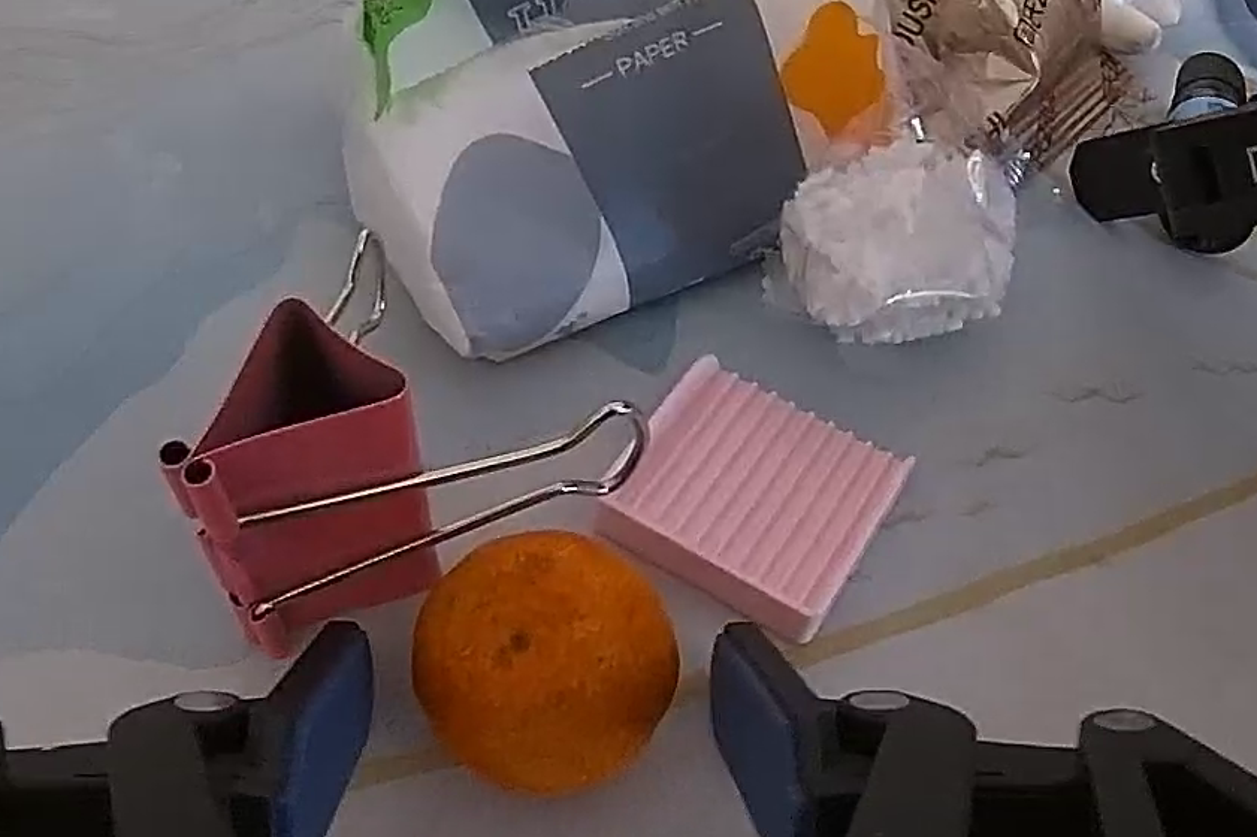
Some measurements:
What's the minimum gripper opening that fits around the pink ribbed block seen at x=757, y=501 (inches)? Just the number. 1.7
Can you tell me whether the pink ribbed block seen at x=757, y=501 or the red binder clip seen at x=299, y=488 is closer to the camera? red binder clip
